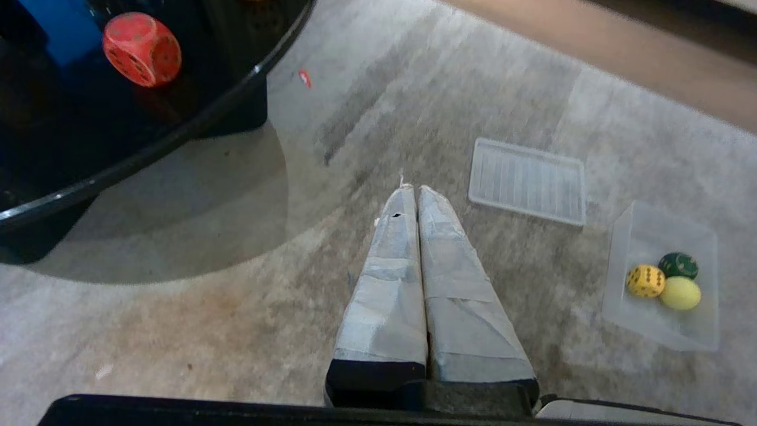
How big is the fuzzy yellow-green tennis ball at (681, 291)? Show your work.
True span: about 6.5 cm
Edge pixels: (675, 308), (687, 278)
Span in pixels = sqrt((687 - 675)^2 + (308 - 278)^2) = 32 px
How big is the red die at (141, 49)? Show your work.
True span: about 6.5 cm
Edge pixels: (123, 74), (161, 23)
Span in pixels = sqrt((161 - 123)^2 + (74 - 23)^2) = 64 px
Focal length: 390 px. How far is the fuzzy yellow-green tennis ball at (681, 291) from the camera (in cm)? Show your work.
Distance = focal length * true span / span in pixels = 390 * 6.5 / 32 = 79.2 cm
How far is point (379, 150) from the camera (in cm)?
92.5
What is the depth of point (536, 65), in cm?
110.5
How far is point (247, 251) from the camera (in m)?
0.784
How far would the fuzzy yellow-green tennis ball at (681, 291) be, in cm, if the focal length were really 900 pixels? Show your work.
Distance = focal length * true span / span in pixels = 900 * 6.5 / 32 = 182.8 cm
